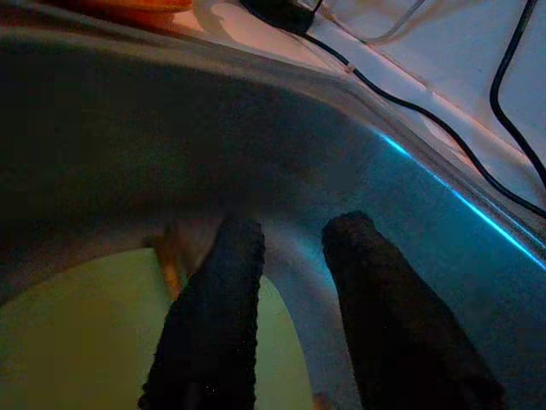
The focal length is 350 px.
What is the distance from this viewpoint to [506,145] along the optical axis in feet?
1.12

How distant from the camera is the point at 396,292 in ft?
0.21

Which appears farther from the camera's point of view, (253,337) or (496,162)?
(496,162)

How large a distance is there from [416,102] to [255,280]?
0.38 metres

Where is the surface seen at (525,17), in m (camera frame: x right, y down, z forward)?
(0.231, -0.169, 0.314)

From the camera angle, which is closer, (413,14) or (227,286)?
(227,286)

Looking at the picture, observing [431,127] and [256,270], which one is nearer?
[256,270]

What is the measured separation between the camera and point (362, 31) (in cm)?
44.7

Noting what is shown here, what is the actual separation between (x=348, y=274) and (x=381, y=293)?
0.01 meters

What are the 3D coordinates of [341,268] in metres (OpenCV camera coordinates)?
(0.017, 0.016, 0.084)

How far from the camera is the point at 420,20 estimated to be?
1.281 feet

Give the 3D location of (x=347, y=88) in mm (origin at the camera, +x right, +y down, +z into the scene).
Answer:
(79, -121, 365)

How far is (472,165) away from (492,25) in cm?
13.9

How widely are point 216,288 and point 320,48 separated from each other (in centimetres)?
46.7

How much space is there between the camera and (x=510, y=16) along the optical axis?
0.33 m

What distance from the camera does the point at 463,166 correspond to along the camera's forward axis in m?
0.33

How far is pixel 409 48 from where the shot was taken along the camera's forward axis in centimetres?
40.4

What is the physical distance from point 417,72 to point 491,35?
0.08m

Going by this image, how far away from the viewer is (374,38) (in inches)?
17.09

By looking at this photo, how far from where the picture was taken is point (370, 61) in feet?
1.41
